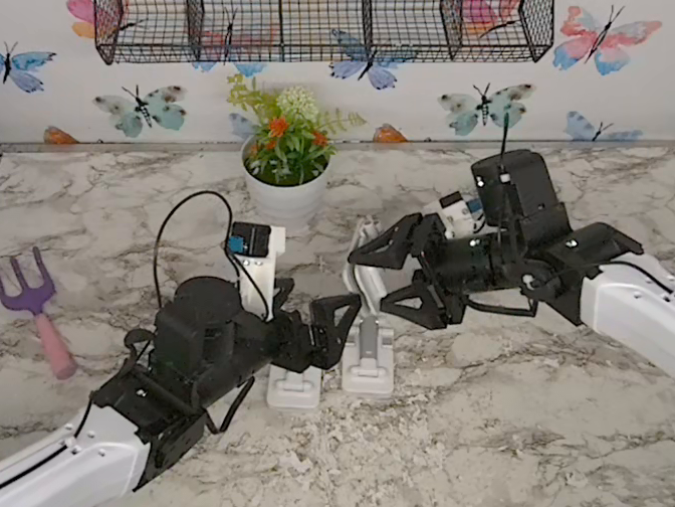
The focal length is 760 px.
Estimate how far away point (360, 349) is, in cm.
97.9
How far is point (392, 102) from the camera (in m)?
1.21
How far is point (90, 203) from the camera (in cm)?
116.9
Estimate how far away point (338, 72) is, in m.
1.17
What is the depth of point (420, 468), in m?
0.90
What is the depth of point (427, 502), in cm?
87.6
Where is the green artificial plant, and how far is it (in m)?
(294, 146), 0.983 m
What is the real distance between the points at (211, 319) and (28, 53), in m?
0.70
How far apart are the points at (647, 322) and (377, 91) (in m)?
0.71
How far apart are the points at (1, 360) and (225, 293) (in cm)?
49.7
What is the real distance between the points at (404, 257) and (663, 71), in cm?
67.0
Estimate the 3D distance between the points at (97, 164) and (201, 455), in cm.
52.7
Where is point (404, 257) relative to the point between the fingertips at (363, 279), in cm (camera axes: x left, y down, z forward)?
-3.6, -2.7, -7.0
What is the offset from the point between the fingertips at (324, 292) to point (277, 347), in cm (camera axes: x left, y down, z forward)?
4.7, 4.5, -8.6
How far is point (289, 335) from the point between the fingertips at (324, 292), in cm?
10.9
